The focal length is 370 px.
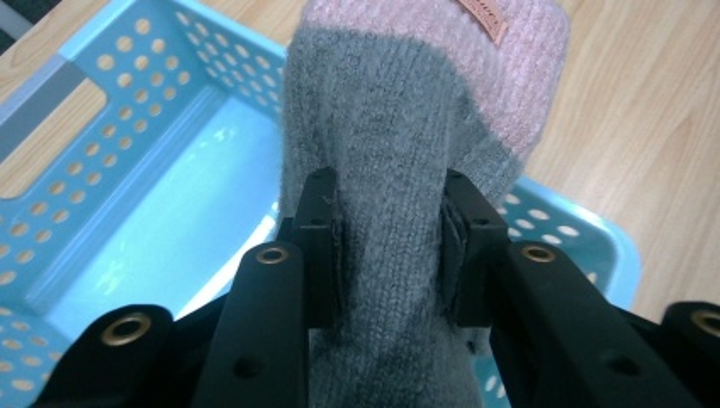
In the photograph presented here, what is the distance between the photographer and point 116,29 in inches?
8.07

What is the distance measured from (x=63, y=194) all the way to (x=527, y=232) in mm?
275

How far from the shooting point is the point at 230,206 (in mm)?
255

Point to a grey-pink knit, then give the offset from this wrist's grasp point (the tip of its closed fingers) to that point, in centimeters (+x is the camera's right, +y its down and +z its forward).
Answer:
[399,128], offset (0.5, -1.5, -1.3)

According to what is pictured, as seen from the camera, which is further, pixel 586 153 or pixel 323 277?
pixel 586 153

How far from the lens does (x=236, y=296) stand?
0.06 m

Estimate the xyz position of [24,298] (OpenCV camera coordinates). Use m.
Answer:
(-0.214, 0.060, 0.234)

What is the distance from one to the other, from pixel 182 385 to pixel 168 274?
0.673 ft

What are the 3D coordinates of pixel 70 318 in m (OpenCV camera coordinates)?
(-0.185, 0.073, 0.233)

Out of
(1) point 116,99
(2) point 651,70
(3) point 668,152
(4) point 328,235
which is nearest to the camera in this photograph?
(4) point 328,235

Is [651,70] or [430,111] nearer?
[430,111]

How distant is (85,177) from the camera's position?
0.23m

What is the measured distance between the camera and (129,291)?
9.40 inches

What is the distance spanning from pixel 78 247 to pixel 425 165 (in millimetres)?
261

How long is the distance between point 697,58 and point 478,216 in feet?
1.08

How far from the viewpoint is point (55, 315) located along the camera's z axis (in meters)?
0.23

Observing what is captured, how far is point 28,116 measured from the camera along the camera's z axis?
8.01 inches

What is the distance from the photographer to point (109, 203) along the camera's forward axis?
0.836 ft
